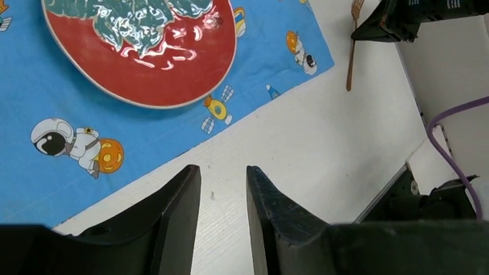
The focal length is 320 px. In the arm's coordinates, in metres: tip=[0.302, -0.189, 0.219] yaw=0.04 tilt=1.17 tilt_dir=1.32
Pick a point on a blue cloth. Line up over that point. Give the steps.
Blue cloth: at (27, 84)
Spot straight below the gripper: (114, 185)
Offset right in the image ≈ -0.084 m
Offset up in the image ≈ 0.090 m
Image right, in the arm's axes = (cos(yaw), sin(yaw)) = (cos(0.04), sin(0.04)) = (0.999, 0.040)
Image up, in the arm's axes = (-sin(yaw), cos(yaw)) = (-0.040, 0.999)
Move = offset right × image right + offset up × image up = -0.084 × (0.999, 0.040) + 0.090 × (-0.040, 0.999) = (-0.088, 0.087) m
Target = tip + move = (0.302, -0.189) + (-0.088, 0.087) = (0.214, -0.102) m
Length of the move = √((-0.088)² + 0.087²) = 0.124 m
Lined up before moving (within 0.02 m)? 0.124 ≥ 0.02, so no
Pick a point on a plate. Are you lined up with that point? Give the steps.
Plate: at (138, 10)
Spot straight below the gripper: (114, 185)
Offset right in the image ≈ 0.010 m
Offset up in the image ≈ 0.191 m
Image right, in the arm's axes = (cos(yaw), sin(yaw)) = (cos(0.04), sin(0.04)) = (0.999, 0.040)
Image up, in the arm's axes = (-sin(yaw), cos(yaw)) = (-0.040, 0.999)
Move = offset right × image right + offset up × image up = 0.010 × (0.999, 0.040) + 0.191 × (-0.040, 0.999) = (0.002, 0.191) m
Target = tip + move = (0.302, -0.189) + (0.002, 0.191) = (0.304, 0.002) m
Length of the move = √(0.002² + 0.191²) = 0.191 m
Lined up (within 0.02 m)? 0.191 ≥ 0.02, so no
